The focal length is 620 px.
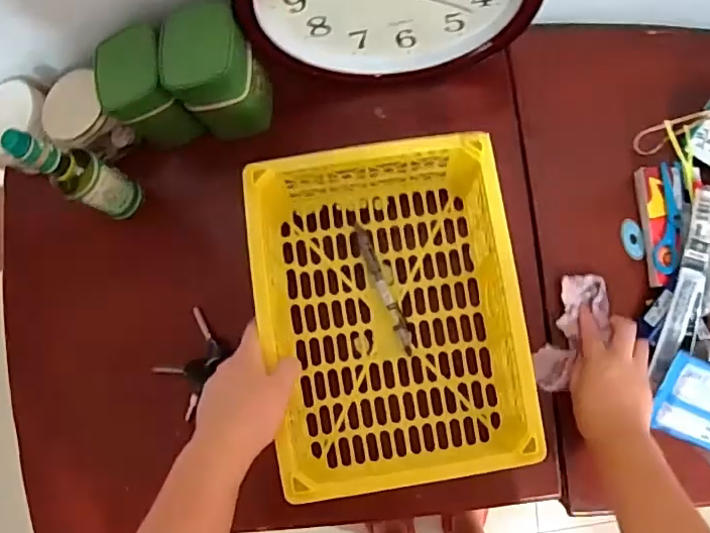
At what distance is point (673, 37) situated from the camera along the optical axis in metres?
0.648

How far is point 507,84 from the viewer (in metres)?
0.663

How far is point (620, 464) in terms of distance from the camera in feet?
1.544

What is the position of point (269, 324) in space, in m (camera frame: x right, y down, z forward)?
(-0.074, 0.048, 0.530)

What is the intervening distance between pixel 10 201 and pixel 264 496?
1.657 feet

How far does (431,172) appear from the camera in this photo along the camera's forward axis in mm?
602

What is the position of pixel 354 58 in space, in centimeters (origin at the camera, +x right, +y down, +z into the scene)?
(-0.7, -22.4, 64.3)

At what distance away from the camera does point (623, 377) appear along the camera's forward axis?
535mm

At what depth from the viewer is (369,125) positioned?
27.09 inches

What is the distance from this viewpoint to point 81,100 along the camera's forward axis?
0.608m

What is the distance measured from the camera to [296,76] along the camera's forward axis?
2.155 ft

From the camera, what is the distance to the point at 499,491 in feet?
2.015

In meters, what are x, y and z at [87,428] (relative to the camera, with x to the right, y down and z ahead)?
(-0.325, 0.176, 0.672)
